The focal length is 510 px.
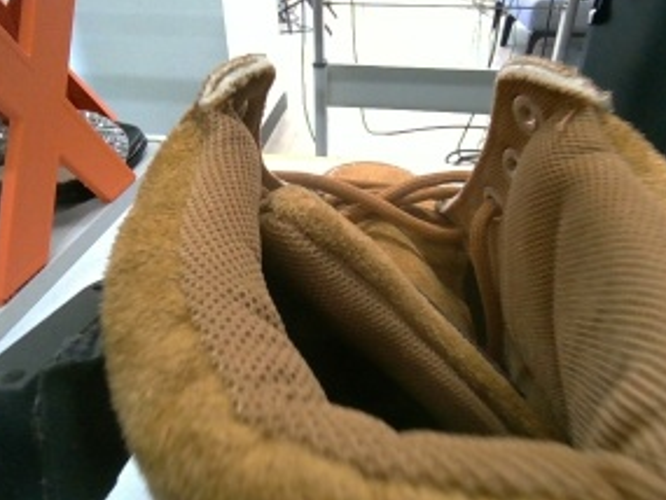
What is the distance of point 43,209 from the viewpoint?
27.5 centimetres

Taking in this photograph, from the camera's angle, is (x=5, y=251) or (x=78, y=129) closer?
(x=5, y=251)

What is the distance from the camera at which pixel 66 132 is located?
291 millimetres

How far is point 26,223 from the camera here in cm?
26.4

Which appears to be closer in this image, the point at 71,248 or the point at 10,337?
the point at 10,337

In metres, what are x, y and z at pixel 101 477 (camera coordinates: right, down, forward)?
(-0.036, 0.035, 0.078)

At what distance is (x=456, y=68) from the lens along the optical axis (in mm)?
1594

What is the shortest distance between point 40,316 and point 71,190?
10.6cm

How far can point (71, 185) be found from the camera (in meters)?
0.338

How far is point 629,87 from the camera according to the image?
57.71 inches

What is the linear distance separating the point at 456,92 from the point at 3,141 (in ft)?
4.820

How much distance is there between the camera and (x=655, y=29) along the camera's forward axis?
1300mm

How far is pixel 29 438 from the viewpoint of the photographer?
67 millimetres

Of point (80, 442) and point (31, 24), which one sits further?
point (31, 24)

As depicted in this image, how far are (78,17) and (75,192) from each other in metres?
1.559

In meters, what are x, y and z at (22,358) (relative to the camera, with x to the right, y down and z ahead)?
(-0.043, 0.015, 0.071)

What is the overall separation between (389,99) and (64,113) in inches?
58.75
